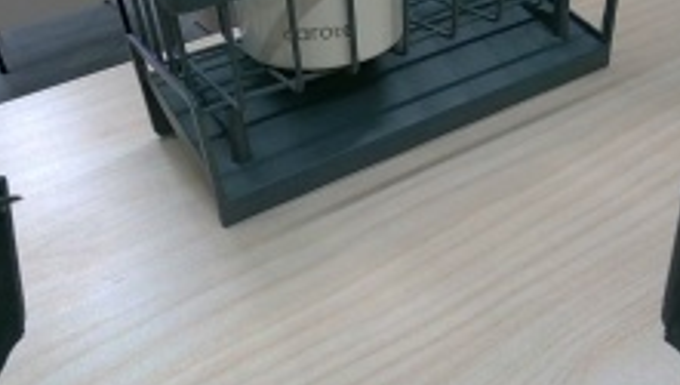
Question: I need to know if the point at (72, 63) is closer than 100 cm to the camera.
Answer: No

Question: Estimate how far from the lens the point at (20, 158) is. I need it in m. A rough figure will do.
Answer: 0.34

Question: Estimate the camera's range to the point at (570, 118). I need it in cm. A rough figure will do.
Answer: 33

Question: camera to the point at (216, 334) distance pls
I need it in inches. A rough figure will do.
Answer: 9

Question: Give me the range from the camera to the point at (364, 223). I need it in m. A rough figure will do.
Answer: 0.28

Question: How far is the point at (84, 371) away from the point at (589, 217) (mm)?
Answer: 198

